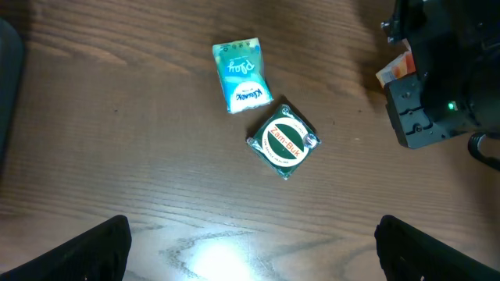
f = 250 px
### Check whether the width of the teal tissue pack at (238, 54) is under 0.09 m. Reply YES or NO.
YES.

